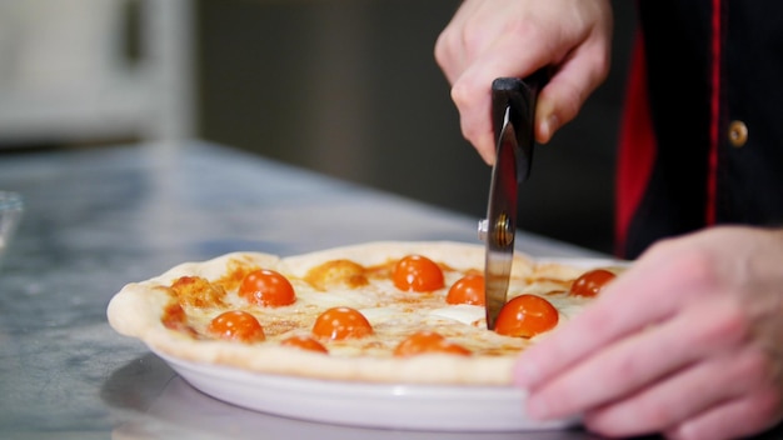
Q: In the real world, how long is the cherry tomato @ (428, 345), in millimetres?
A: 34 millimetres
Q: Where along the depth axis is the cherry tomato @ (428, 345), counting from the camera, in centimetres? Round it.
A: 79 centimetres
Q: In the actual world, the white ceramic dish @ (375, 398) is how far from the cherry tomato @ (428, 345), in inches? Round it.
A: 2 inches
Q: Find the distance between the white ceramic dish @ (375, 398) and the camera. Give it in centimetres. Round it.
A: 75 centimetres
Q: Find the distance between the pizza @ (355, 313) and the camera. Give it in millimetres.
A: 860 millimetres
